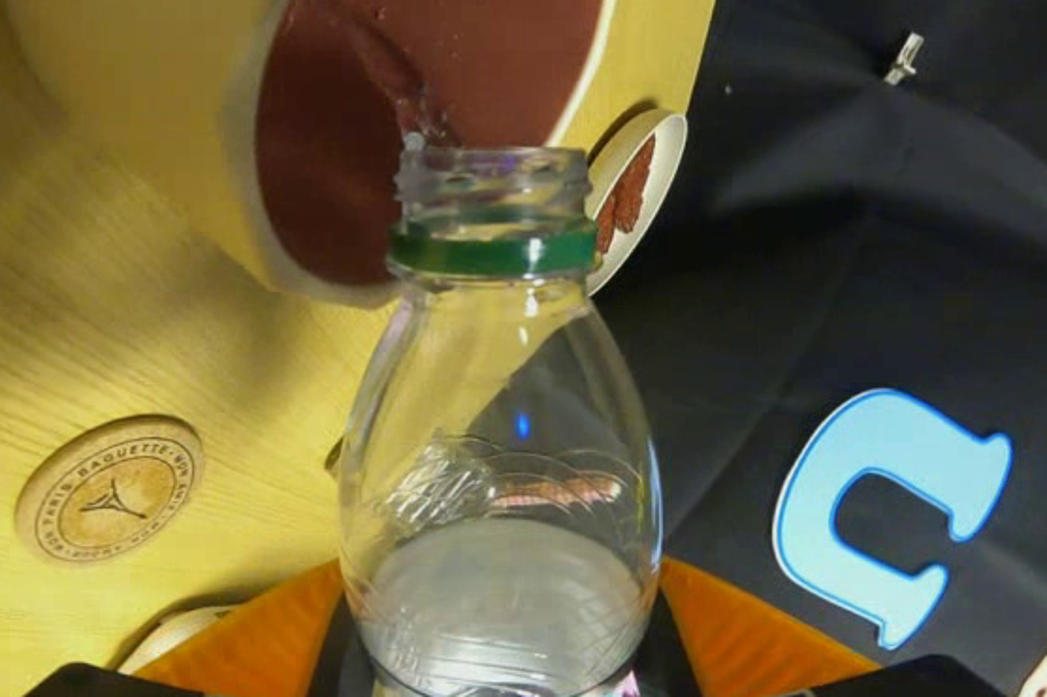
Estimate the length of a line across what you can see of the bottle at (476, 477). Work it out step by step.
Physical size ≈ 5.3 cm
Edges: (339, 477), (656, 477)
Apparent size = 656 - 339 = 317 px
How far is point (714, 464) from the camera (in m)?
0.608
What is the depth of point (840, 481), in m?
0.586
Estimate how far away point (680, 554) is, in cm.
56.7
